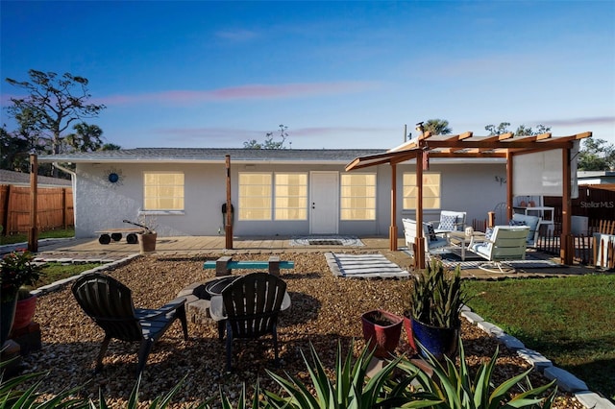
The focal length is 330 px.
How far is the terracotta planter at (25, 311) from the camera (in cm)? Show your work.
Edges: (35, 295), (13, 332)
True size ~ 42.8 cm
Size in the image = sqrt((35 - 13)**2 + (332 - 295)**2) = 43 px
Distance from the camera = focal length * true size / size in the image = 330 * 42.8 / 43 = 328.5 cm
